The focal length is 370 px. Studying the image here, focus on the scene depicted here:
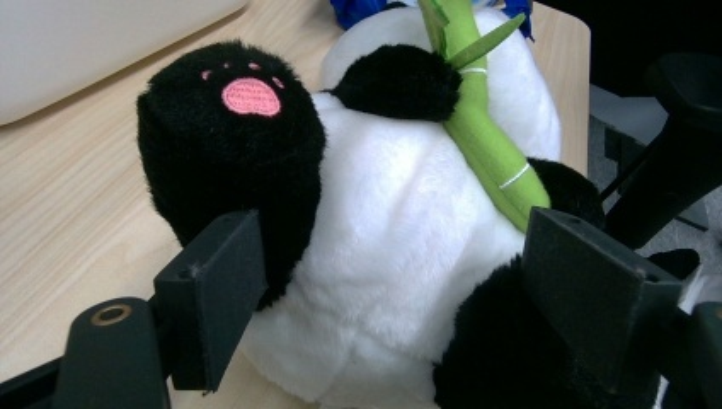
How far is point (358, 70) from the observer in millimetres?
136

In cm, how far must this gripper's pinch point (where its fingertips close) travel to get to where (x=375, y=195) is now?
1.2

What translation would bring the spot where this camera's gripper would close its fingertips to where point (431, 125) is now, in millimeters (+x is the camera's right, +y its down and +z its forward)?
(14, -34, 10)

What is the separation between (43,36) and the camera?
0.670 feet

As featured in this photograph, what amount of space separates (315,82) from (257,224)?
9.10 inches

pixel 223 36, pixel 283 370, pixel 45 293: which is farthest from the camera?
pixel 223 36

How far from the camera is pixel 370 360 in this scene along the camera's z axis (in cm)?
11.2

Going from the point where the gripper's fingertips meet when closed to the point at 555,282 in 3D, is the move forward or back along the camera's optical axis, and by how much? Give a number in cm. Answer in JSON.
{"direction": "back", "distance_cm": 2.9}

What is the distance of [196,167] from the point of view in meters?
0.075

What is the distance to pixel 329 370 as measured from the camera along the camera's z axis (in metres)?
0.104

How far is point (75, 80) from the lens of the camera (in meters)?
0.232

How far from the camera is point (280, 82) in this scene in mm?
84

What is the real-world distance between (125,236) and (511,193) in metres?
0.197

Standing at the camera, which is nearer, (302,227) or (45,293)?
(302,227)

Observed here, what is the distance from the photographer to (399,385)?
0.107 metres

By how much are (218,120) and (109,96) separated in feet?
0.772

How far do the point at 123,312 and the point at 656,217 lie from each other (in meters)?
0.572

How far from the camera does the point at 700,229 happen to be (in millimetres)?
1194

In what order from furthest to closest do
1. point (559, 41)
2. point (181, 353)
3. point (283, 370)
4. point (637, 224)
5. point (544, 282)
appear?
point (637, 224) > point (559, 41) > point (283, 370) > point (544, 282) > point (181, 353)

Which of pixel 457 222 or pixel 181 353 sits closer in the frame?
pixel 181 353

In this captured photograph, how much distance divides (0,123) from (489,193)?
27.1 centimetres

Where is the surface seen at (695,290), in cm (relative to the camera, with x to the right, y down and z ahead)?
(28.6, 7.3, 31.4)

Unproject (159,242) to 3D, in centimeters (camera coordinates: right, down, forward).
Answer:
(-11.1, 2.1, 20.2)

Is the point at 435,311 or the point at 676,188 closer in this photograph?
the point at 435,311

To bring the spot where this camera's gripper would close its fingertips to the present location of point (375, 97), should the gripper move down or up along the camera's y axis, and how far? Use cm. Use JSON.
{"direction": "up", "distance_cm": 4.4}

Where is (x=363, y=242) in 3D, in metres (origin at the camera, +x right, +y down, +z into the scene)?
(0.001, 0.011, 0.107)
